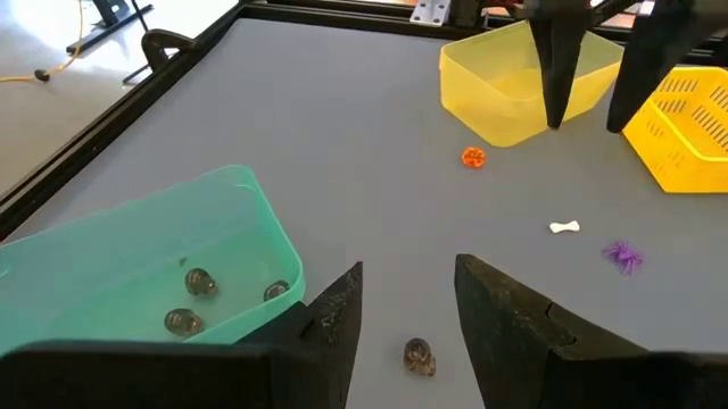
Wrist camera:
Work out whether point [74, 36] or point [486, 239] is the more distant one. point [74, 36]
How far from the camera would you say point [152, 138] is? 411 mm
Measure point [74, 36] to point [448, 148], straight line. 2975 mm
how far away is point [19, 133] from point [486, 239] 2299 mm
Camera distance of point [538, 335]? 63 mm
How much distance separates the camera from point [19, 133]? 1744 mm
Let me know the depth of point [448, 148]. 398 mm
